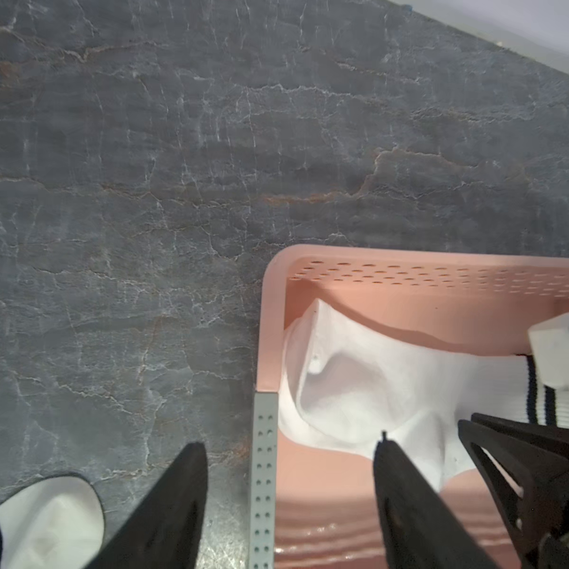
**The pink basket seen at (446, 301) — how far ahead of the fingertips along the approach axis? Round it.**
Roughly 16cm.

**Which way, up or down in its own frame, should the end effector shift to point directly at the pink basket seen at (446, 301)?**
Move down.

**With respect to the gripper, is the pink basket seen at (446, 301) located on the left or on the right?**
Pretty sure it's right.

